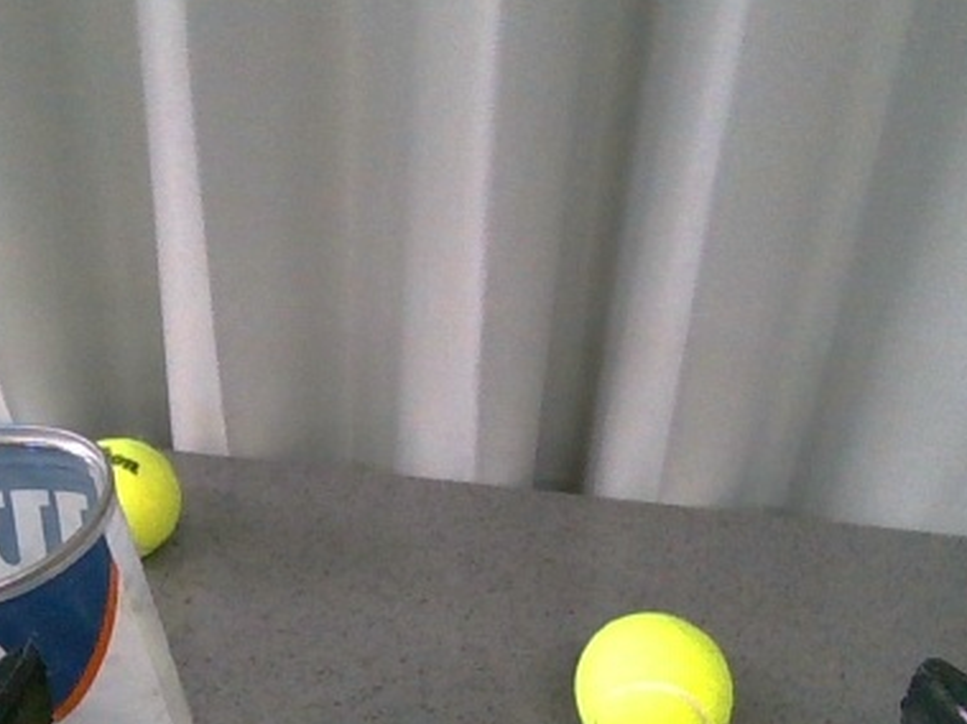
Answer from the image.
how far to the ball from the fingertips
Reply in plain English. 35.0 cm in a straight line.
